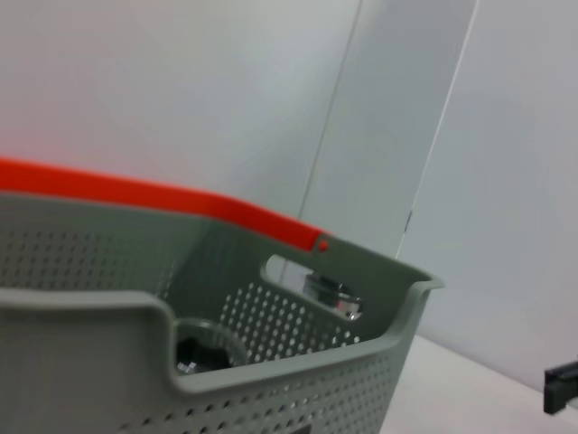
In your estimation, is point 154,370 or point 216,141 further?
point 216,141

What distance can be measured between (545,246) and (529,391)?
0.223m

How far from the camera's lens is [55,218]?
0.425 m

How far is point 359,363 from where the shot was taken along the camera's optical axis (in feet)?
1.064

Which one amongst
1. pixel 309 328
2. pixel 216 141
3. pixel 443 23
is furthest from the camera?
pixel 443 23

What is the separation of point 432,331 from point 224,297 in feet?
1.788

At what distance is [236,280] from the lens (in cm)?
53.5

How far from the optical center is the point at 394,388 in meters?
0.398

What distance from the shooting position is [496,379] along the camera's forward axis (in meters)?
0.841

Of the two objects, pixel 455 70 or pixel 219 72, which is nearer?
pixel 219 72

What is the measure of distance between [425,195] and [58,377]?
896 mm

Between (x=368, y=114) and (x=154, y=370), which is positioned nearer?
(x=154, y=370)

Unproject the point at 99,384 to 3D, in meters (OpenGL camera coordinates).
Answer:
(-0.062, -0.055, -0.186)

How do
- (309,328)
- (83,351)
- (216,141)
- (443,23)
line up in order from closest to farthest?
(83,351) → (309,328) → (216,141) → (443,23)

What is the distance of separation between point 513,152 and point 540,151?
0.041 m

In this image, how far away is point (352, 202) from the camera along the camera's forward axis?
2.693ft

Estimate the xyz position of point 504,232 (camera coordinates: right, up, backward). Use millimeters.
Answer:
(363, -20, -911)

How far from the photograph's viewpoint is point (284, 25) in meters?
0.586

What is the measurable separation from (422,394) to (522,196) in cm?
39.2

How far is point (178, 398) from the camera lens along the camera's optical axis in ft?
0.697

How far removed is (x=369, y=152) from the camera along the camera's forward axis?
818 millimetres

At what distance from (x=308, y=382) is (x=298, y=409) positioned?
0.049 feet

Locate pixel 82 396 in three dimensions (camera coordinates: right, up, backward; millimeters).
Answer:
(-66, -58, -183)
